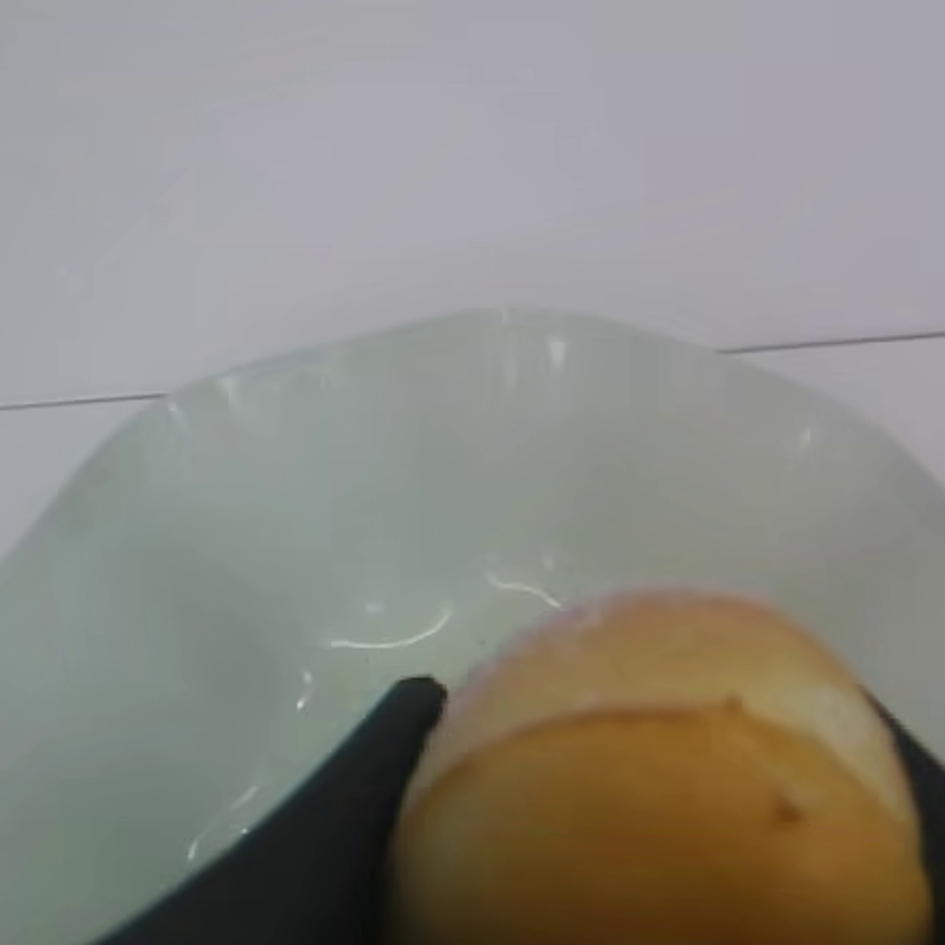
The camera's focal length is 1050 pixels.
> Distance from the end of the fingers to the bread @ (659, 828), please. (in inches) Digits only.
1.7
